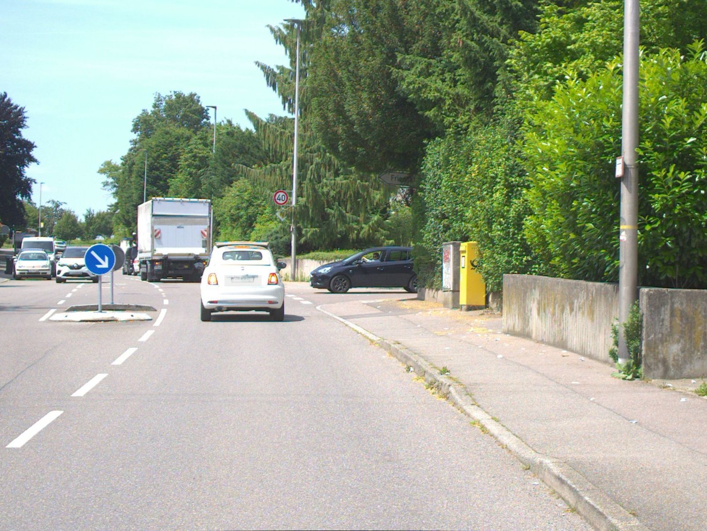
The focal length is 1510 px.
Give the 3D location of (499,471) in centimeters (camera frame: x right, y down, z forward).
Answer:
(95, 133, 990)

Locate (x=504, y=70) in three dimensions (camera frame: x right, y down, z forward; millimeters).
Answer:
(2892, -3710, 29090)

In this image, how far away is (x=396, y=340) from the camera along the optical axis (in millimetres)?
22190

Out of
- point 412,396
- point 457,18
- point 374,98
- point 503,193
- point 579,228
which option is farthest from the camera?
point 374,98

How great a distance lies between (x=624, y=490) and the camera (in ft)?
27.7

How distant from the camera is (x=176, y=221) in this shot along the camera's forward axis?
215 ft

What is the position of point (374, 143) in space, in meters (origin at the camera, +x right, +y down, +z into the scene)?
(0.47, -2.75, 34.29)

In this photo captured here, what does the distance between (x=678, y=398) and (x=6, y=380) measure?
7236 millimetres

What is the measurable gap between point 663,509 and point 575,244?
11.2 metres

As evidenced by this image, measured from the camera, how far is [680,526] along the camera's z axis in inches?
291

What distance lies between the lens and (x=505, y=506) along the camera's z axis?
8.64 meters

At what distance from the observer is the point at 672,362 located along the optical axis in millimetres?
14917

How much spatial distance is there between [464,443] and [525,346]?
28.4 feet

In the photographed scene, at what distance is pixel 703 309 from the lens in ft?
49.0

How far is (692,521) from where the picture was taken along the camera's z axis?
297 inches

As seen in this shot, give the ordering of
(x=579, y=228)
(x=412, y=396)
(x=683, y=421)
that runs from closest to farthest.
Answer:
(x=683, y=421), (x=412, y=396), (x=579, y=228)

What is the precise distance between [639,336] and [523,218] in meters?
12.0

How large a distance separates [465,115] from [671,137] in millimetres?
15214

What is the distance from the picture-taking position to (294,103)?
6513cm

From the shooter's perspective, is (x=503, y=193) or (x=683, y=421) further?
(x=503, y=193)

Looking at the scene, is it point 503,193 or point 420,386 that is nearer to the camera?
point 420,386

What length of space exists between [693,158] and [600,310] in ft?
9.62
